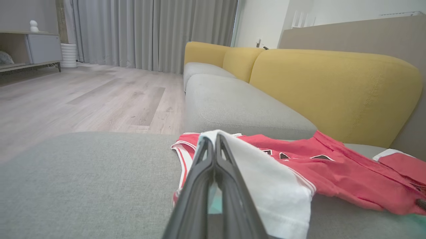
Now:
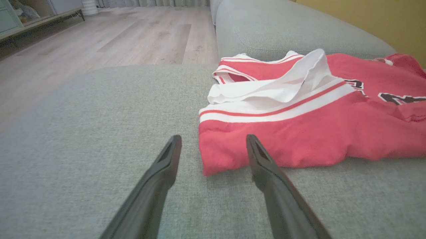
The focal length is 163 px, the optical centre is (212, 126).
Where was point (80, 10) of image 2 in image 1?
[58, 62]
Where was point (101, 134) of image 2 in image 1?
[69, 197]
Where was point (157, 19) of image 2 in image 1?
[134, 80]
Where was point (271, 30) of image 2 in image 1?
[223, 108]
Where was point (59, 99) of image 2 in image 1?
[32, 162]
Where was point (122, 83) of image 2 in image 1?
[92, 151]
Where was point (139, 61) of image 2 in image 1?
[109, 116]
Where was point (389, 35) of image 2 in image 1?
[311, 114]
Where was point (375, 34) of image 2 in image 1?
[302, 112]
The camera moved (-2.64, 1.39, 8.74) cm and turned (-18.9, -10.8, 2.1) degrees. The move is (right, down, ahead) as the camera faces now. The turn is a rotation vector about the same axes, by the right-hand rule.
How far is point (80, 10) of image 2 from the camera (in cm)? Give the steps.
Same point in image 1: (58, 62)
Lens distortion: too large to triangulate
Depth by eye: about 201.2 cm
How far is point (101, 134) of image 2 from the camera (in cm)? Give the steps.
Same point in image 1: (69, 197)
Lens distortion: too large to triangulate
Depth by eye: about 15.9 cm
